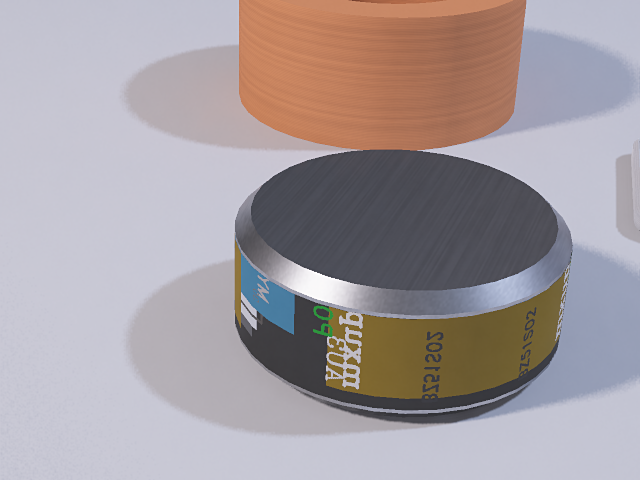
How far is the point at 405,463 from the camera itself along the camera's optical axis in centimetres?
27.8

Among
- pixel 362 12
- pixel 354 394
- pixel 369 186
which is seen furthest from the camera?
pixel 362 12

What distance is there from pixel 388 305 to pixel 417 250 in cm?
2.3

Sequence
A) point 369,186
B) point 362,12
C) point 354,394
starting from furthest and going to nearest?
1. point 362,12
2. point 369,186
3. point 354,394

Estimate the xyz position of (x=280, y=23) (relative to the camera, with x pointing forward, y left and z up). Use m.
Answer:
(0.421, 0.013, 0.074)

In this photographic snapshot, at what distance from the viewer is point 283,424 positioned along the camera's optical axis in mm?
290

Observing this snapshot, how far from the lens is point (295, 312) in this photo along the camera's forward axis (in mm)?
285

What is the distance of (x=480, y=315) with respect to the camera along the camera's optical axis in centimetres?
27.8

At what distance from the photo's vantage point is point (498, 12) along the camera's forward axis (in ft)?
1.380

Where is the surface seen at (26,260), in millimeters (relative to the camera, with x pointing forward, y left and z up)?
(354, 84, -6)

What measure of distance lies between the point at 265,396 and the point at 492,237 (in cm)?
6.7

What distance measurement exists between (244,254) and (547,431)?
8.3cm

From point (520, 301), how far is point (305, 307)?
1.94 inches

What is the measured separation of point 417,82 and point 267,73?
5.5 centimetres

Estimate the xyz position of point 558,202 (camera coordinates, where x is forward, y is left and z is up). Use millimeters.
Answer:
(397, -77, 12)

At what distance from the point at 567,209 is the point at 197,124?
5.38 inches

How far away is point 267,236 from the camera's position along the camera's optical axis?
297mm

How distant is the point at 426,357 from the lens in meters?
0.281

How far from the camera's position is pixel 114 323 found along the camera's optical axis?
326 millimetres

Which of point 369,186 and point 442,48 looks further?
point 442,48

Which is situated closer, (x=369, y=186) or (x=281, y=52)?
(x=369, y=186)

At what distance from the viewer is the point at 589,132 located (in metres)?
0.448

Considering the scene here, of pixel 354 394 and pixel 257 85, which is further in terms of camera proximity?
pixel 257 85
